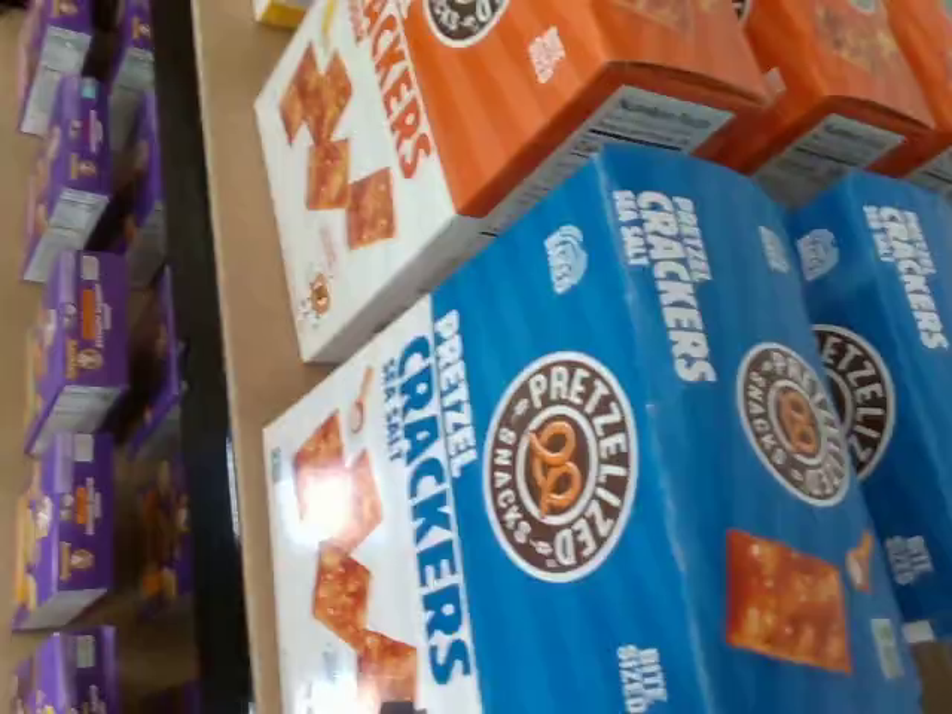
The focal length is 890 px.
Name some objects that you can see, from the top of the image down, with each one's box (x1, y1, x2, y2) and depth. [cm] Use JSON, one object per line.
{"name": "orange cracker box", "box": [256, 0, 765, 361], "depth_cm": 33.6}
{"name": "orange cracker box", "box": [715, 0, 931, 205], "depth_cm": 32.2}
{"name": "purple box", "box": [19, 0, 94, 135], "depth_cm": 106.1}
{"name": "purple box", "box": [109, 0, 155, 153], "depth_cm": 109.3}
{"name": "purple box", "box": [22, 76, 112, 283], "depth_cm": 87.6}
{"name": "purple box", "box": [113, 91, 167, 287], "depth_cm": 99.1}
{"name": "blue cracker box", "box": [263, 146, 919, 714], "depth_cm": 21.1}
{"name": "blue cracker box", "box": [791, 173, 952, 640], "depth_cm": 28.8}
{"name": "purple box", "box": [25, 251, 128, 455], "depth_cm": 81.3}
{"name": "purple box", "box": [128, 268, 183, 460], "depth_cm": 92.3}
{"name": "purple box", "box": [13, 434, 113, 631], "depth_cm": 74.6}
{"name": "purple box", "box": [138, 457, 193, 616], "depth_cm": 87.8}
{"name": "purple box", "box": [24, 628, 119, 714], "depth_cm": 71.2}

